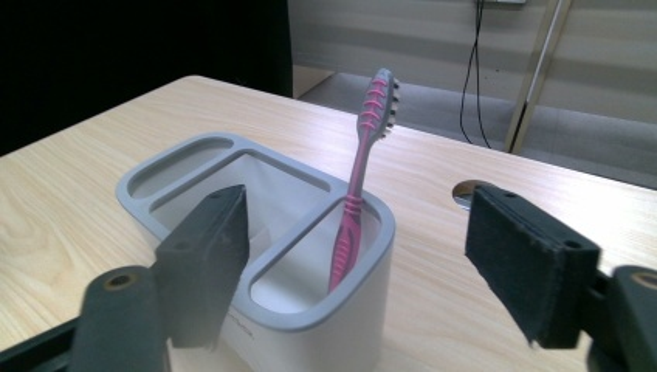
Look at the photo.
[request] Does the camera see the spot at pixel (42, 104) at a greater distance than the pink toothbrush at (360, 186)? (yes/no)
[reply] yes
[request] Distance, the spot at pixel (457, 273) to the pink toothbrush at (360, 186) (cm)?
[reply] 14.6 cm
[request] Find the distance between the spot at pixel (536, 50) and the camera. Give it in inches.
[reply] 45.9 in
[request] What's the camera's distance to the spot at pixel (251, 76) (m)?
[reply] 1.575 m
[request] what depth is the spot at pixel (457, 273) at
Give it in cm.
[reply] 25.7 cm
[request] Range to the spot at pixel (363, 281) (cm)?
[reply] 12.8 cm
